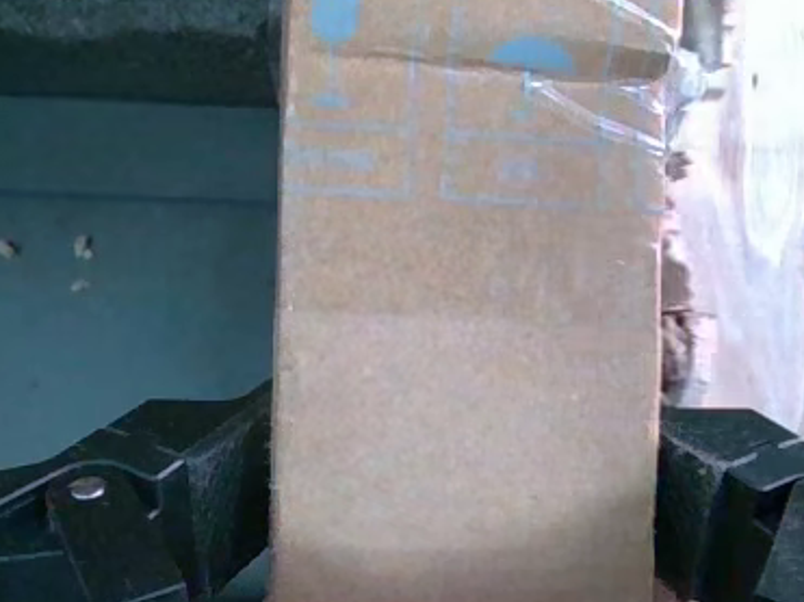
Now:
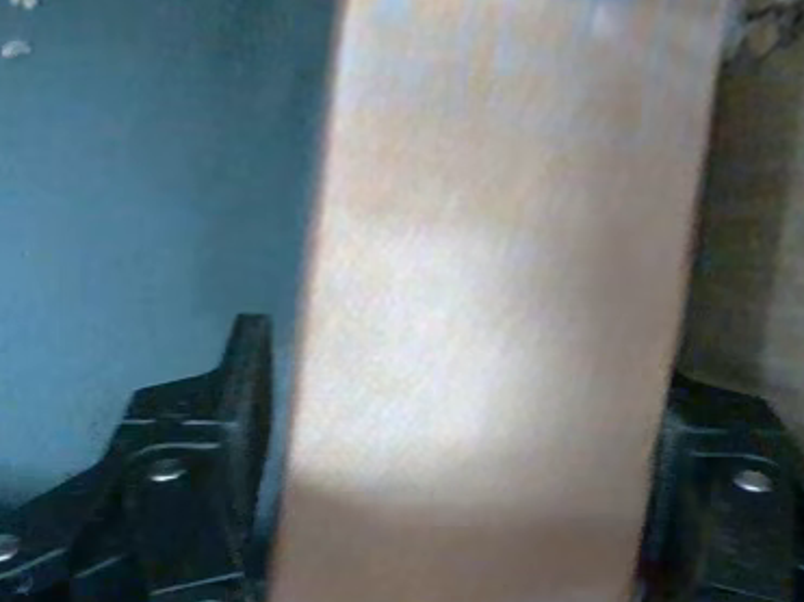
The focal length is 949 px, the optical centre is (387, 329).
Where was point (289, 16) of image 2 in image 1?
[256, 243]
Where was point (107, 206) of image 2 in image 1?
[146, 382]
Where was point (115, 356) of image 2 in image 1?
hidden
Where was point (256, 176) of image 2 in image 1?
[244, 350]
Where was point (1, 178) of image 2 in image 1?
[75, 371]
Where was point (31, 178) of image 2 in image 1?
[95, 369]
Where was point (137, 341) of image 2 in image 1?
hidden
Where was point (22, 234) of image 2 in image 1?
[92, 407]
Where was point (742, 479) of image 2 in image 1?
on the gripper
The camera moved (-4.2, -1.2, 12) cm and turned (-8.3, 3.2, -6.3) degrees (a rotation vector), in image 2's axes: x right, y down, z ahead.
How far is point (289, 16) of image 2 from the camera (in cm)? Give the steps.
Match in image 1: (256, 243)
Lens distortion: small
Corrected for the turn = (256, 243) rotated by (8.3, -3.2, 6.3) degrees = (216, 83)
Disparity in x = 216 - 289 = -73 px
Pixels from centre = 216 - 387 = -171 px
Depth = (focal length * move right - pixels from centre * move ahead) / disparity = (949 * (-4.2) - (-171) * 12) / (-73) = (-3985.8 - (-2052)) / (-73) = -1933.8 / (-73) = 26.5 cm
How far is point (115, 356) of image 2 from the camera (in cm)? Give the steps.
Match in image 1: hidden, so can't triangulate
Depth by eye: about 26.9 cm
